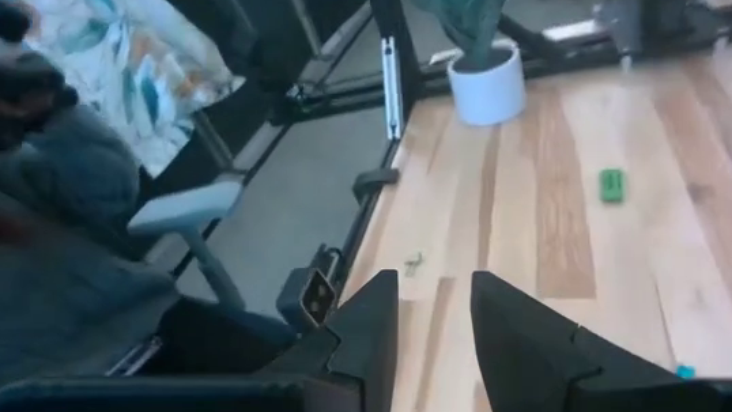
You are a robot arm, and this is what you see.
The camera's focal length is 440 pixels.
1. Along the viewing direction, how far away is the surface at x=95, y=79? Round it.
Approx. 2.0m
2. How far do you reckon the surface at x=691, y=52 is from the surface at x=95, y=79? Round it.
Approx. 2.1m
3. Range to the surface at x=282, y=11? Round it.
Approx. 3.4m
4. Can you tell if the surface at x=237, y=31 is more than 1m away from the camera?
Nope
5. Please determine how far apart the surface at x=317, y=27 and the surface at x=282, y=11 are. Round it.
Approx. 0.3m
6. How far from the camera would you say the surface at x=174, y=87 is? Round it.
Approx. 2.3m
7. In this picture, how far from the camera is the surface at x=427, y=68? Round it.
Approx. 0.7m
